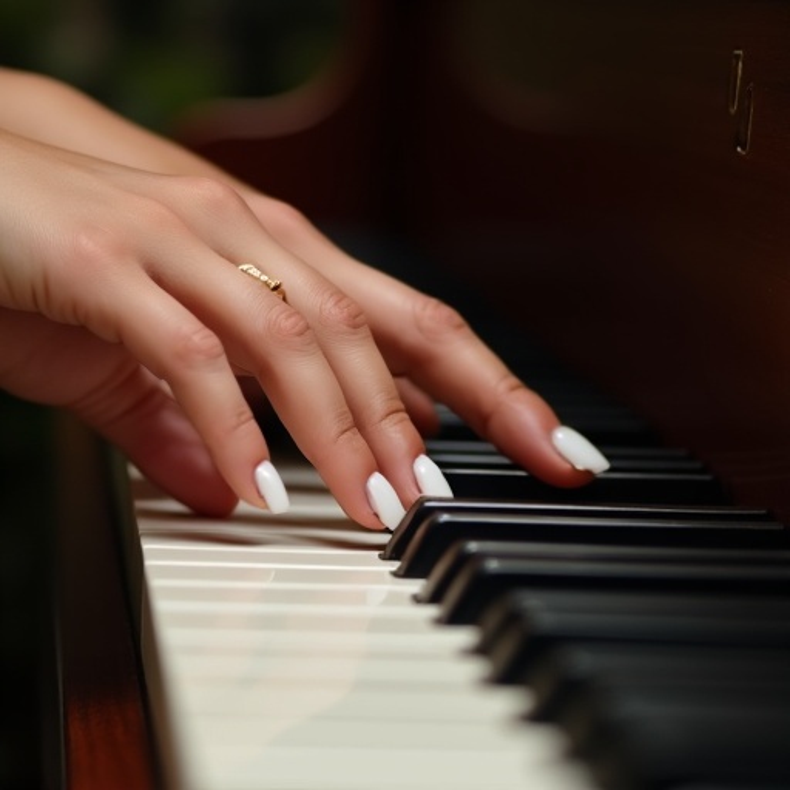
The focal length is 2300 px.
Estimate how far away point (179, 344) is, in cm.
49.6
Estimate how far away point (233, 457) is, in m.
0.501
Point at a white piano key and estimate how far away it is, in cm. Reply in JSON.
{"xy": [315, 641], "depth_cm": 42.4}
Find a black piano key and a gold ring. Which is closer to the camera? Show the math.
Black piano key: pixel (579, 533), depth ≈ 46.9 cm
Gold ring: pixel (264, 280), depth ≈ 52.5 cm
Compare the depths: 46.9 < 52.5
Answer: black piano key
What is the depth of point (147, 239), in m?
0.508
